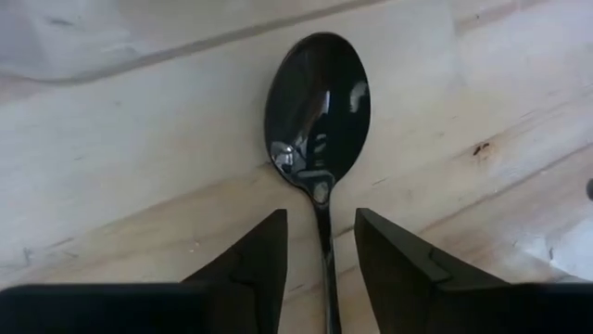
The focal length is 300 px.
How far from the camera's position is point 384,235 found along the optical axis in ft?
0.268

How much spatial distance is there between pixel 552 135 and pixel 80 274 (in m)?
0.213

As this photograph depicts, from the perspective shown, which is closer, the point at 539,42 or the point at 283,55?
the point at 283,55

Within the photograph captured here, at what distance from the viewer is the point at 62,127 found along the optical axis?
0.296 feet

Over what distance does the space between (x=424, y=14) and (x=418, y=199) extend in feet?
0.255

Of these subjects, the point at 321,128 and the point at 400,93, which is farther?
the point at 400,93

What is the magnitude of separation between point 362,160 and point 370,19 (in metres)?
0.055

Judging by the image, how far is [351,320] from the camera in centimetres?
12.6

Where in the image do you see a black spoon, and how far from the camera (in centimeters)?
(318,110), 10.0 centimeters

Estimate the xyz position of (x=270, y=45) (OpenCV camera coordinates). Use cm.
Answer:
(-1.0, -4.4, 10.6)

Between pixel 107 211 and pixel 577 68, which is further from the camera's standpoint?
pixel 577 68

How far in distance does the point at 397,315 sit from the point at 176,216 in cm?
7.5

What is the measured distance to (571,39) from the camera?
0.148 meters

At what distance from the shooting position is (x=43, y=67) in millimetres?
87

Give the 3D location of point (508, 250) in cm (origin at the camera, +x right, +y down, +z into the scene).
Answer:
(10.5, 4.0, 14.8)

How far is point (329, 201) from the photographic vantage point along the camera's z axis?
0.374 ft

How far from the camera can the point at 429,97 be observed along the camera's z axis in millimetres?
127

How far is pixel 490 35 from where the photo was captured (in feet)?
0.439
